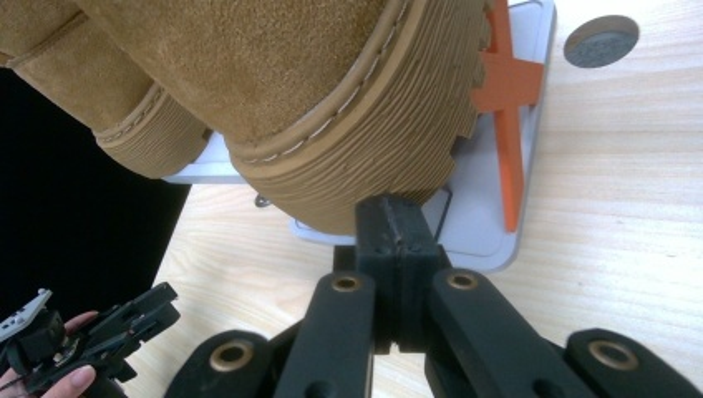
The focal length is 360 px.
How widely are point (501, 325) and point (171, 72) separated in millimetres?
110

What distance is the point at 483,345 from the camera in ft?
0.183

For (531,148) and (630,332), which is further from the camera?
(531,148)

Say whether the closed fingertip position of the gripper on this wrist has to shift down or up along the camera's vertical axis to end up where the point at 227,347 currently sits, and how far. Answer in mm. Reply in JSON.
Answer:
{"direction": "down", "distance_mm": 17}

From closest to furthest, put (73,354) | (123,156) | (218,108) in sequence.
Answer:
(218,108)
(123,156)
(73,354)

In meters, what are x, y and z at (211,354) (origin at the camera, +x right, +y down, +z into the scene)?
(-0.022, 0.025, 0.057)

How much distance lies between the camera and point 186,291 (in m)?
0.510

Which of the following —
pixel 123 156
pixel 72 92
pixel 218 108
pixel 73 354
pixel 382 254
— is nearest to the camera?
pixel 382 254

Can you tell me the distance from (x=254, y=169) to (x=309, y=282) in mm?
262

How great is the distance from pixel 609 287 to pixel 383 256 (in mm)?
214

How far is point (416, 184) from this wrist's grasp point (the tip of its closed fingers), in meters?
0.039

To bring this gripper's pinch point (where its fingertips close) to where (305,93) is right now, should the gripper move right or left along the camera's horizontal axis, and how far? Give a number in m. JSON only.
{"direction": "left", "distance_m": 0.023}

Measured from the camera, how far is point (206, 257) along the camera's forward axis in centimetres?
51.0

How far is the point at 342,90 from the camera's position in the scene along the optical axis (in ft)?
0.366

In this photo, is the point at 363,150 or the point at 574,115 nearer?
the point at 363,150

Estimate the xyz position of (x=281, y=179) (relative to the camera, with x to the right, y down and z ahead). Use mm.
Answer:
(-25, -7, 132)

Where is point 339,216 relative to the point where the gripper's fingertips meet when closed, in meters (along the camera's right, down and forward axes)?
(-0.014, 0.000, 0.035)

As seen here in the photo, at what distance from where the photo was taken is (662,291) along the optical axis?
0.687ft

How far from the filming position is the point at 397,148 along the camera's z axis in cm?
12.8

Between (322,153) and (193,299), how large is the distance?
453mm

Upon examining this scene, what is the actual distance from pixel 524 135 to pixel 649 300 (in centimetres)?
13.7

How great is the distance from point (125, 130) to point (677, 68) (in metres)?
0.356

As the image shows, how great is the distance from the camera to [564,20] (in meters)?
0.305

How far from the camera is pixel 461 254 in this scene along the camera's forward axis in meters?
0.278

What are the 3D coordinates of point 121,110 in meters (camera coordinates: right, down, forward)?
(-0.129, -0.050, 0.202)

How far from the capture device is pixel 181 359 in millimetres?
463

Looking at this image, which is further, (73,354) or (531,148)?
(73,354)
